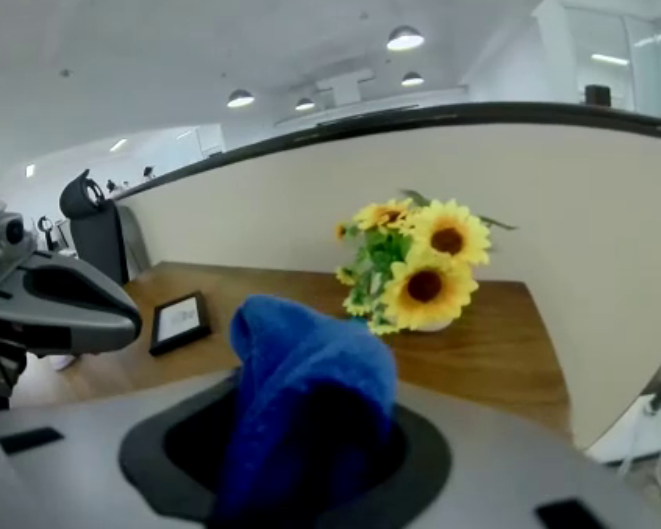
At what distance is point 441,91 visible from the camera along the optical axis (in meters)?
4.685

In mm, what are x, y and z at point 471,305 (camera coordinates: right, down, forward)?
(221, 66, 352)

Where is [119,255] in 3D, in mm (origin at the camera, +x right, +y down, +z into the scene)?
(-748, -18, 642)

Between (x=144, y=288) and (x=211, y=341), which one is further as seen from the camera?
(x=144, y=288)

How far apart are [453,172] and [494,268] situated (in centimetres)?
18.0

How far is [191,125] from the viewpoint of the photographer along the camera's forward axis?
398.6 cm

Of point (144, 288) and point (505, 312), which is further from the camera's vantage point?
point (144, 288)

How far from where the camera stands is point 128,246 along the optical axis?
80.5 centimetres

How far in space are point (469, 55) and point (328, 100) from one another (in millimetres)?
3447

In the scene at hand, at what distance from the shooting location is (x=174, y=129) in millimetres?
3735

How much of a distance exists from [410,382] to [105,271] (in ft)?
3.483

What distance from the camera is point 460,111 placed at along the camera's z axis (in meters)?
0.306

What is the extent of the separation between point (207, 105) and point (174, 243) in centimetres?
500.7

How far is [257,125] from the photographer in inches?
220.26

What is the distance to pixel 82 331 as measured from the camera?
3.78 inches

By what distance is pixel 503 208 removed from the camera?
0.331 metres

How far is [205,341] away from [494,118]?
574 mm

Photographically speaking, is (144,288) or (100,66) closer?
(144,288)

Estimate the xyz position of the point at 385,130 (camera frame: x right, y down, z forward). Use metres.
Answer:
(0.093, -0.210, 0.343)

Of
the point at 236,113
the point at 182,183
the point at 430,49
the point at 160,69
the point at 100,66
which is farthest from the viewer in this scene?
the point at 236,113

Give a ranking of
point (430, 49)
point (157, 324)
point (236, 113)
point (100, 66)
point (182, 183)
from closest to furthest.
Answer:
1. point (157, 324)
2. point (182, 183)
3. point (100, 66)
4. point (430, 49)
5. point (236, 113)

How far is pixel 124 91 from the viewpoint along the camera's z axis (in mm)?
2313

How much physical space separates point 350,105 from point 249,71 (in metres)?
2.662
